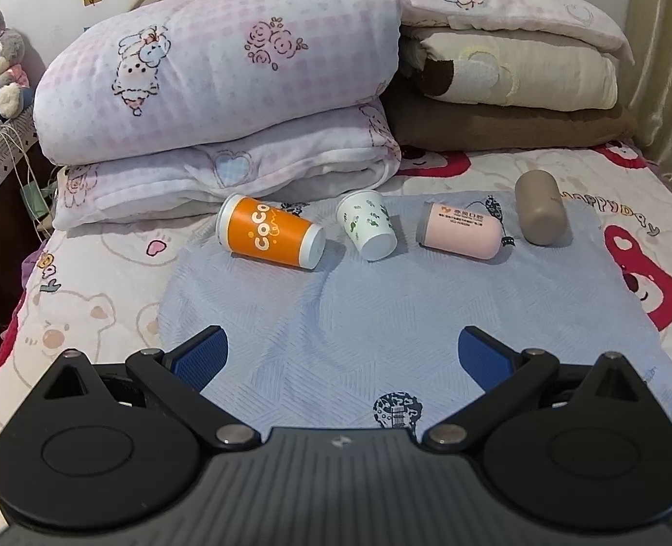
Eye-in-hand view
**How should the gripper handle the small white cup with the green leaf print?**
Grip it gently around its sides so that it doesn't get crushed.

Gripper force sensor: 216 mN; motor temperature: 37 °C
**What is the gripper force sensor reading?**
216 mN

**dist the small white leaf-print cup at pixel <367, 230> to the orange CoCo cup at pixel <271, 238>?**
12.5 cm

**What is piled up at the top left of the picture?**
Folded patterned bedding

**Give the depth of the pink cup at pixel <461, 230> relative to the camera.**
45.4 cm

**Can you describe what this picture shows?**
A robot gripper faces a bed where several cups and bottle-like containers lie on a light blue cloth, with folded bedding stacked behind them.

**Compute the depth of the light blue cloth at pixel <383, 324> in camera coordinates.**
43.0 cm

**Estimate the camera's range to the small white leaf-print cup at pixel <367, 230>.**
46.7 cm

